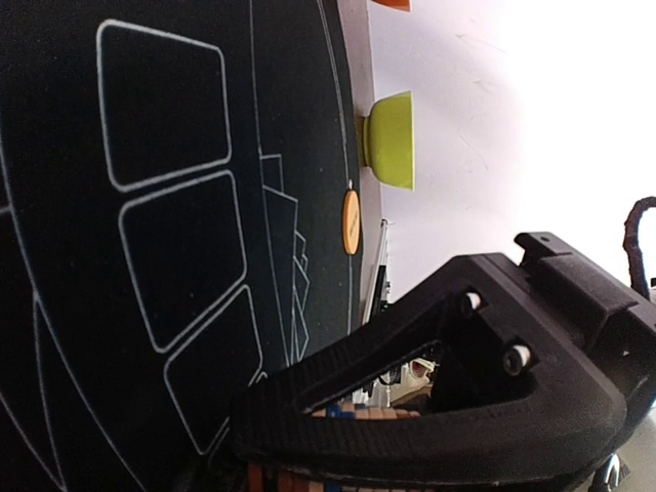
Input: To grab the green bowl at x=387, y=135, do I steer left or right?
Output: Right.
Input: Estimate how much forward motion is left before the fingertips come level with the green bowl. (Unit: mm) No need to be exact.
Output: 278 millimetres.
Input: Is the orange round button inside 400 millimetres of the manipulator's finger tips?
Output: Yes.
